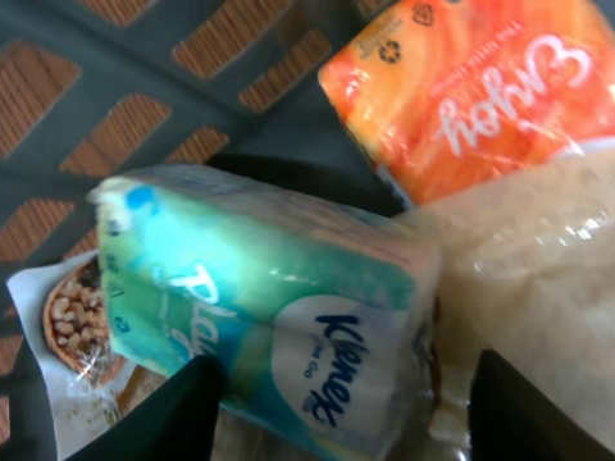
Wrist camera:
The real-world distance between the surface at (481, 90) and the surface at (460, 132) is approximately 0.010 meters.
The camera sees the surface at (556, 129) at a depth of 0.083 meters.
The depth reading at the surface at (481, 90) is 0.088 meters.
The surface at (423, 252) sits 0.079 meters from the camera.
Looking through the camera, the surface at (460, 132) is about 0.090 meters away.
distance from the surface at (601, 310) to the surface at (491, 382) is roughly 0.026 meters
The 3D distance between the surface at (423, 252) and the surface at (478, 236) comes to 0.017 meters.
